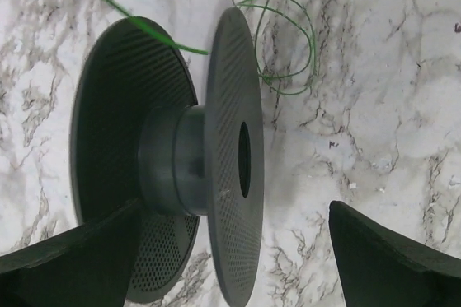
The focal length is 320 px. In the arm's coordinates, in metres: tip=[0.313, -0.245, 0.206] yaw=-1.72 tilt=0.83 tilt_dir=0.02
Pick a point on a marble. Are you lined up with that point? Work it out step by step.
Marble: at (398, 132)
Spot straight below the gripper: (275, 175)
Offset right in the image ≈ 0.119 m
Offset up in the image ≈ 0.043 m
Image right, in the arm's axes = (cos(yaw), sin(yaw)) = (cos(-1.72), sin(-1.72)) = (-0.149, -0.989)
Image up, in the arm's axes = (-sin(yaw), cos(yaw)) = (0.989, -0.149)
Move = offset right * image right + offset up * image up = 0.119 * (-0.149, -0.989) + 0.043 * (0.989, -0.149) = (0.025, -0.124) m
Goal = tip + move = (0.313, -0.245) + (0.025, -0.124) = (0.338, -0.369) m
Length of the move = sqrt(0.025^2 + (-0.124)^2) = 0.126 m
Lined up (within 0.02 m)? 0.126 >= 0.02, so no
